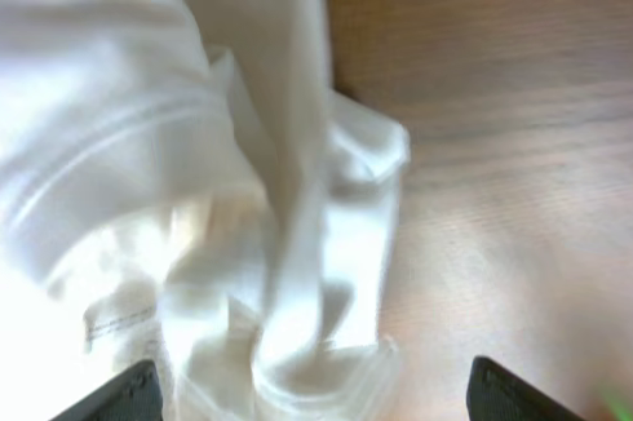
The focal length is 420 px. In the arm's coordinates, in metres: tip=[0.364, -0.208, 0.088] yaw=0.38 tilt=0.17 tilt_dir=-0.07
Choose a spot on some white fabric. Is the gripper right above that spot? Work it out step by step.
White fabric: at (151, 182)
Spot straight below the gripper: (285, 219)
Offset right in the image ≈ -0.046 m
Offset up in the image ≈ 0.018 m
Image right, in the arm's axes = (cos(yaw), sin(yaw)) = (cos(0.38), sin(0.38)) = (0.929, 0.371)
Image up, in the arm's axes = (-sin(yaw), cos(yaw)) = (-0.371, 0.929)
Move = offset right × image right + offset up × image up = -0.046 × (0.929, 0.371) + 0.018 × (-0.371, 0.929) = (-0.049, 0.000) m
New position = tip + move = (0.364, -0.208) + (-0.049, 0.000) = (0.315, -0.208) m
Length of the move = √((-0.049)² + 0.000²) = 0.049 m
Lined up (within 0.02 m)? 0.049 ≥ 0.02, so no
